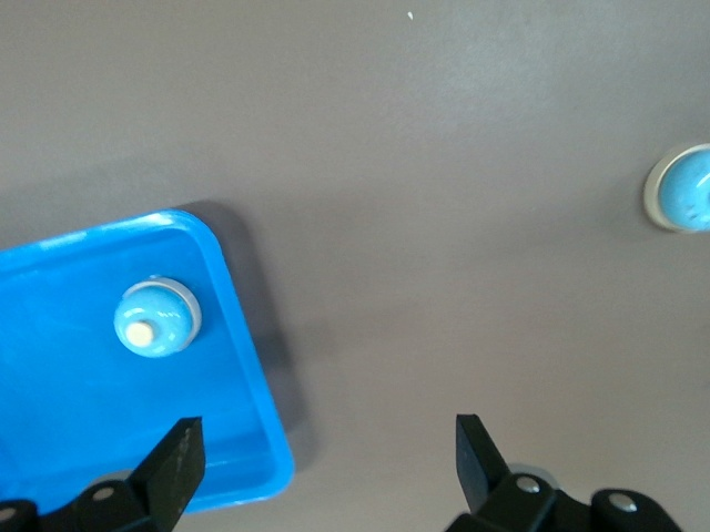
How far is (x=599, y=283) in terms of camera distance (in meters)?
0.35

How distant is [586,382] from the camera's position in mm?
370

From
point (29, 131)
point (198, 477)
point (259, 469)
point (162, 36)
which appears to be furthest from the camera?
point (259, 469)

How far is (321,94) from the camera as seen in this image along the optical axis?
12.32 inches

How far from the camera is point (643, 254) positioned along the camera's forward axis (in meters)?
0.34

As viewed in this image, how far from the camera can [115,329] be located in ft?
1.20

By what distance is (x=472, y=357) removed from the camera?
1.202 ft

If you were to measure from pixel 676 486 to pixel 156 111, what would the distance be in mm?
556

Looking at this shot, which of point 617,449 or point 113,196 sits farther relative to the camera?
point 617,449

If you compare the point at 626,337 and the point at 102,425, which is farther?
the point at 102,425

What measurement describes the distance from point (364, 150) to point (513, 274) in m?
0.15

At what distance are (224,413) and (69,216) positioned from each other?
0.21 m

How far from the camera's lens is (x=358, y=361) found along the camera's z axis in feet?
1.22

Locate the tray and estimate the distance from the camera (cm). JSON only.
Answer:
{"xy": [239, 334], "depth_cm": 33.1}

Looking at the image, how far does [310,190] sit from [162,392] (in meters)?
0.23

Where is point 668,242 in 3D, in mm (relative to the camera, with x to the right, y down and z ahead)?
(245, -20, 336)

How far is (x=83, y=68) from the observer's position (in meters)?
0.31

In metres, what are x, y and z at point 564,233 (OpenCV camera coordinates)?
(0.162, -0.027, 0.336)
